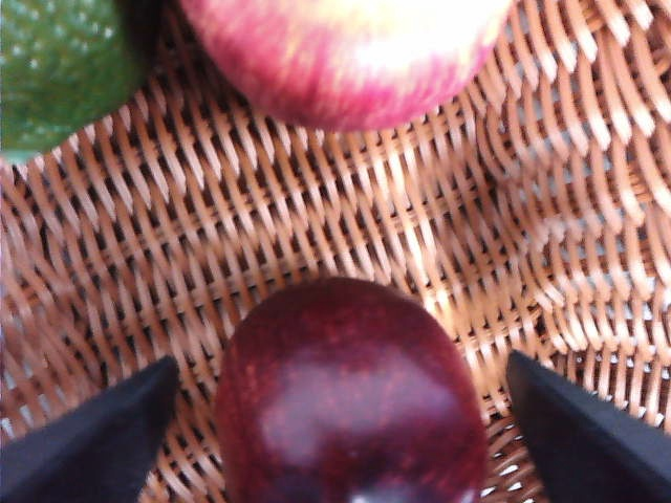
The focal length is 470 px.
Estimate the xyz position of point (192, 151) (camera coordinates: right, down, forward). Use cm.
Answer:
(-4.4, -2.9, 13.8)

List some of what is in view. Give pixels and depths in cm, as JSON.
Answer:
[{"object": "green fruit", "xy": [58, 68], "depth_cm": 9.6}, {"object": "apple", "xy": [346, 53], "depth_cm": 8.1}, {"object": "plum", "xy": [351, 398], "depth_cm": 9.0}]

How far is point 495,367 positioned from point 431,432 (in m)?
0.074

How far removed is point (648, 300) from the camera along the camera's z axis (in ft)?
0.401

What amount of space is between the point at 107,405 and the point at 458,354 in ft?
0.242

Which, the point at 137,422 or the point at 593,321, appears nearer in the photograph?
the point at 137,422

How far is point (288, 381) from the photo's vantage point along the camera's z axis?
3.70 inches

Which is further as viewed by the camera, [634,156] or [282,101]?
[634,156]

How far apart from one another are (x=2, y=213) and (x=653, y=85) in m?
0.159

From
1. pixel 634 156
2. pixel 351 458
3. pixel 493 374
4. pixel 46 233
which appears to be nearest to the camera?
pixel 351 458

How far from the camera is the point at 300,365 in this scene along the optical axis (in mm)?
95

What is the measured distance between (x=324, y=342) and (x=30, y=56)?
80 mm

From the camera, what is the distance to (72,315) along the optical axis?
134 mm

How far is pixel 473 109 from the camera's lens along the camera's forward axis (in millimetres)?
144

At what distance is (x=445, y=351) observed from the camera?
10.2 cm

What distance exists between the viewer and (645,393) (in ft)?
0.429

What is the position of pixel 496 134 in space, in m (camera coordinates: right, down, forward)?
(0.045, -0.035, 0.140)

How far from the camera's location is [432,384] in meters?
0.094
